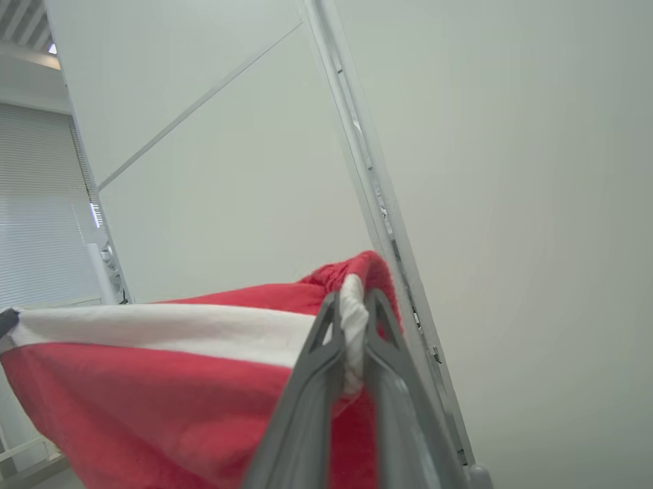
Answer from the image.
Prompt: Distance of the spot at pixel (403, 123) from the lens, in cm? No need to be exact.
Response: around 66 centimetres

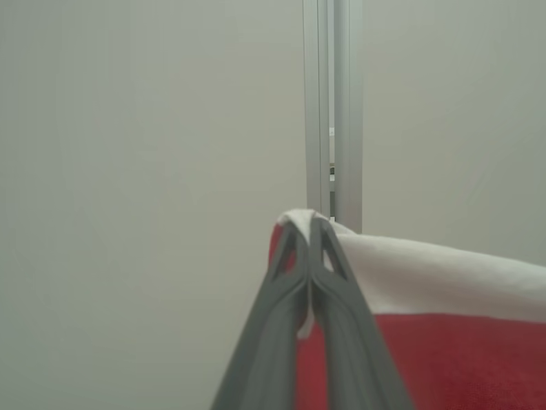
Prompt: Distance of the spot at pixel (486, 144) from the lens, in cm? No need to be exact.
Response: around 46 centimetres

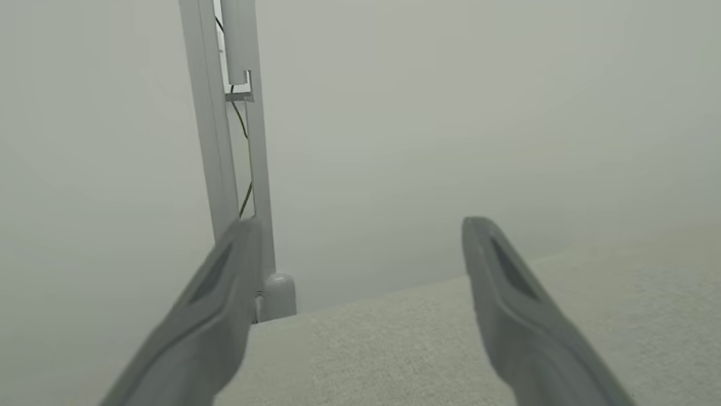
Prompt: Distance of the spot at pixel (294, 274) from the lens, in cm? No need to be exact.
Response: around 66 centimetres

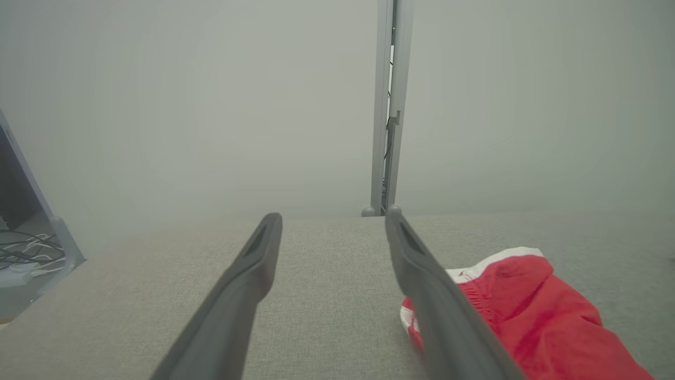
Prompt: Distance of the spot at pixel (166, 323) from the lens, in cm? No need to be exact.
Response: around 25 centimetres

